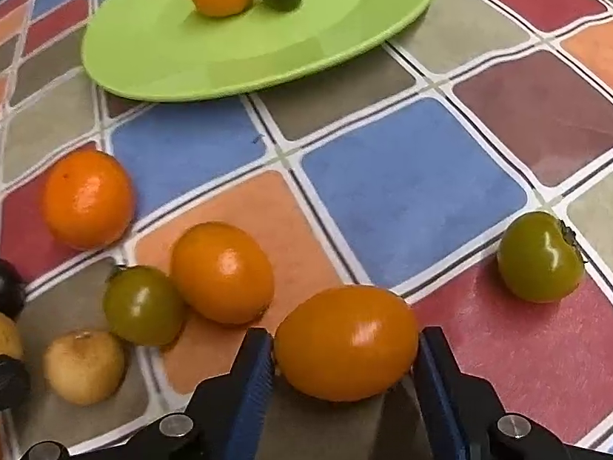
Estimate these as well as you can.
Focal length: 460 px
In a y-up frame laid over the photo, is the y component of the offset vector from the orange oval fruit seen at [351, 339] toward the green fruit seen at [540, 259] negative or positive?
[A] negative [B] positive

B

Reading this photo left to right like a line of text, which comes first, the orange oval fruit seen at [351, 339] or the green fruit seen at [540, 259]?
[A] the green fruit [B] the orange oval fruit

B

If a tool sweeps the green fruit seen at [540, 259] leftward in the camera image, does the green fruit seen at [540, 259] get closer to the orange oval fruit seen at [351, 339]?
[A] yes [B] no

A

